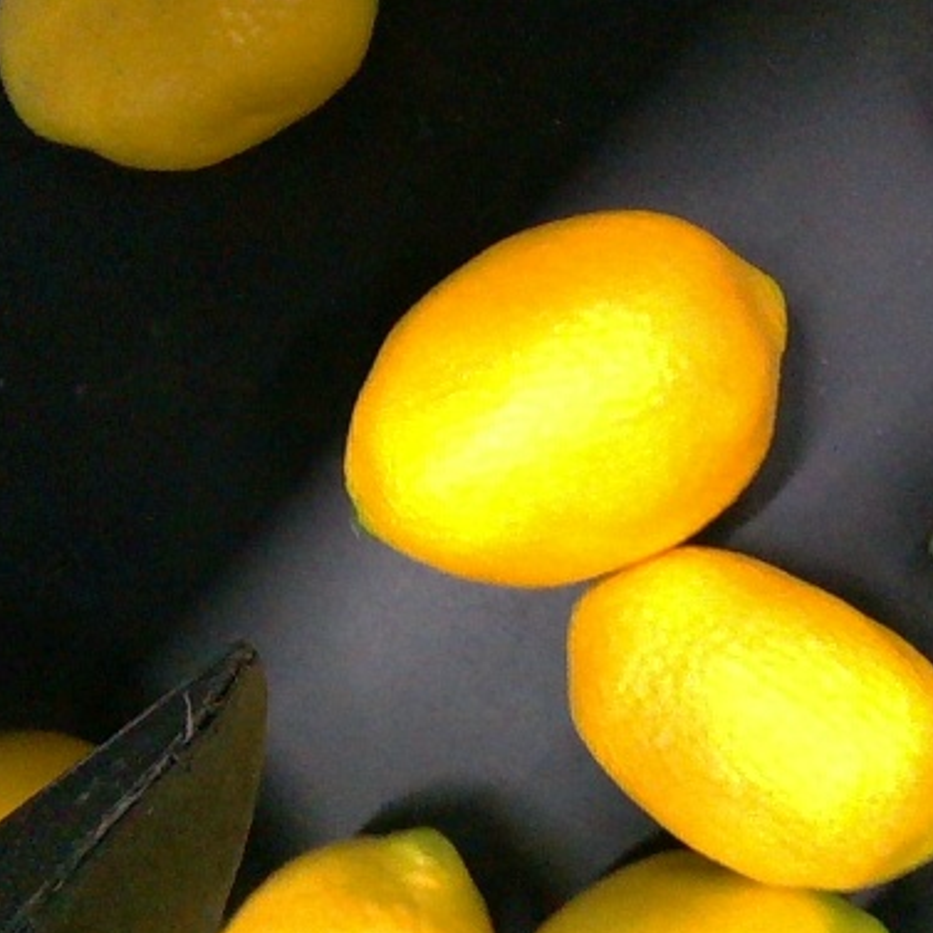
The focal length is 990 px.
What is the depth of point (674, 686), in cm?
16.9
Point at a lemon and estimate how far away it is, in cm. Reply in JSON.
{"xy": [189, 6], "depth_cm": 18.7}
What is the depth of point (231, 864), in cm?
9.2
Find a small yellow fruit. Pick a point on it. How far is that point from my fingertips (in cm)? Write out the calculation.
Where the fingertips would meet: pixel (667, 686), depth ~ 10.0 cm
Small yellow fruit: pixel (756, 711), depth ~ 16.5 cm
Forward = object depth - fingertip depth = 16.5 - 10.0 = 6.5 cm
Right of the fingertips ~ 2.0 cm
Down from the fingertips ~ 1.9 cm
Total distance = sqrt(forward**2 + right**2 + down**2) = sqrt(6.5**2 + 2.0**2 + 1.9**2) = 7.1 cm
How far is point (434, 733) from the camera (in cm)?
22.1
